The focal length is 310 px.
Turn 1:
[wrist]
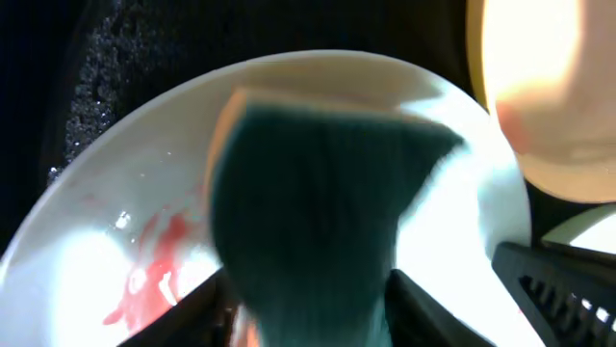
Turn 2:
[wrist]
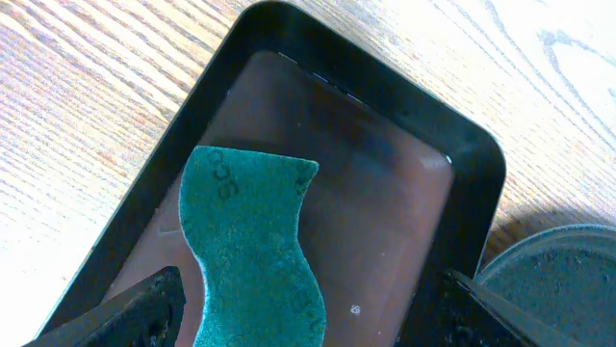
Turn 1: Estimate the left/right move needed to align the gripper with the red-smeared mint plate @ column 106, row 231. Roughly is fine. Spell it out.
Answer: Six centimetres to the left.
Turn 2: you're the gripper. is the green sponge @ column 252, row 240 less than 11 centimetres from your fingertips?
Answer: Yep.
